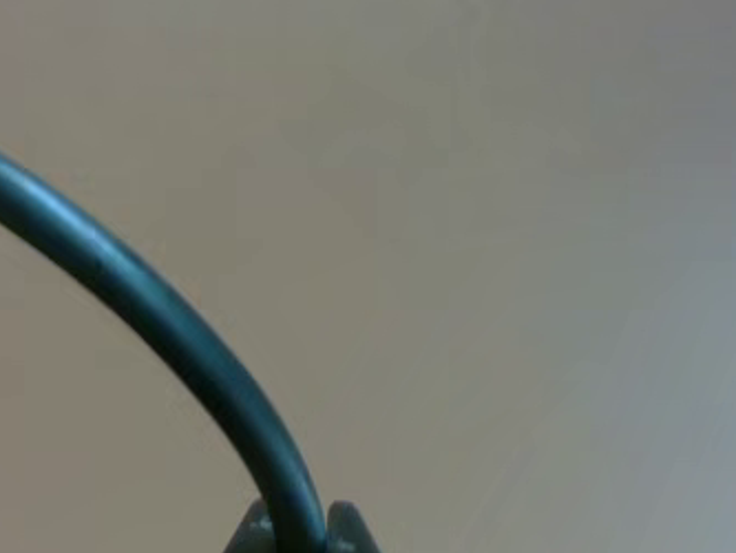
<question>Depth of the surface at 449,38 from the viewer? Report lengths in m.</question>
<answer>about 0.364m</answer>
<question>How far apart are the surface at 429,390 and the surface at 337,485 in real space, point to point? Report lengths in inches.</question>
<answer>about 3.4in</answer>
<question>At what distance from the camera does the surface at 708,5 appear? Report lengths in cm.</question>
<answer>about 39.0cm</answer>
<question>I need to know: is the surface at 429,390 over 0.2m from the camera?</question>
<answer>yes</answer>
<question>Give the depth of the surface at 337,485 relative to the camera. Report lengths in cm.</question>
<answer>about 45.8cm</answer>
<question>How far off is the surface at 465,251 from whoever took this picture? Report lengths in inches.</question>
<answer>about 16.2in</answer>
